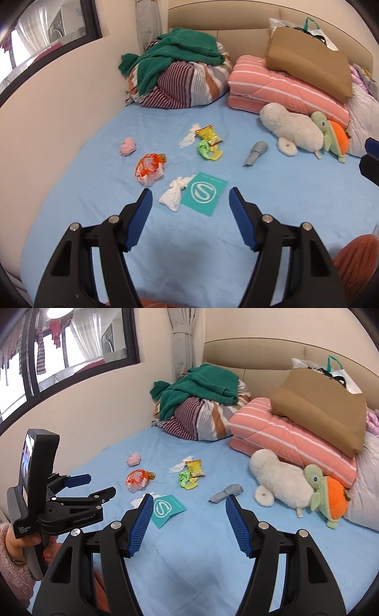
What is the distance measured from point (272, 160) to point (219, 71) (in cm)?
49.4

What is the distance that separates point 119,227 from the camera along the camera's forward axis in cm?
6.8

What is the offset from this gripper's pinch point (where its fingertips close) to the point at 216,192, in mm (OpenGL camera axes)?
(64, -62, -220)

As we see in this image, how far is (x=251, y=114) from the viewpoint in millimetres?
599

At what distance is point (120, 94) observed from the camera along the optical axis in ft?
2.533

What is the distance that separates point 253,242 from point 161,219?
32.5 cm

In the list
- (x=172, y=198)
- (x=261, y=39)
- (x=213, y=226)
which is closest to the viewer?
(x=213, y=226)

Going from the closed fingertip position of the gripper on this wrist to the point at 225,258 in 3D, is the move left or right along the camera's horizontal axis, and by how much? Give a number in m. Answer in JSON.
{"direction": "right", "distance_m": 0.078}

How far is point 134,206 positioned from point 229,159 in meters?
0.394

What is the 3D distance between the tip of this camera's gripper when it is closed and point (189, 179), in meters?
0.270

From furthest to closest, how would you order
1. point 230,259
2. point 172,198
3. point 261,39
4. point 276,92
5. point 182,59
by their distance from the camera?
point 261,39 → point 182,59 → point 276,92 → point 172,198 → point 230,259

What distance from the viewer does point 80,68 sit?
1.559 ft

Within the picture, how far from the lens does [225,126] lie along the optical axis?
22.05 inches

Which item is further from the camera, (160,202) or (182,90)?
(182,90)

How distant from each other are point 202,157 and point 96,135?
585mm

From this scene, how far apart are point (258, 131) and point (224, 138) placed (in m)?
0.149

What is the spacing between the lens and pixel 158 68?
57.1 centimetres

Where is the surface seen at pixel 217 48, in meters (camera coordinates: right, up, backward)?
(0.166, 0.648, -0.709)

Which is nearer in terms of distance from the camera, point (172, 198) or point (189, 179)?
point (172, 198)

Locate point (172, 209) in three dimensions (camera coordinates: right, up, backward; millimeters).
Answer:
(-44, -140, -347)

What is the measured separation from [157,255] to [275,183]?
37.3 centimetres

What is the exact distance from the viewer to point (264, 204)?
1.088ft

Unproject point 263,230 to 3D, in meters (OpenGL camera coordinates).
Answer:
(0.041, -0.044, -0.066)

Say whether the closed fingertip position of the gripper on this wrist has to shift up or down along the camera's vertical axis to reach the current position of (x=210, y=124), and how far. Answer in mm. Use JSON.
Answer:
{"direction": "up", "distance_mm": 142}

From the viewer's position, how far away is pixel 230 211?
337 mm

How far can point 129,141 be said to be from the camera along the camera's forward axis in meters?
0.515
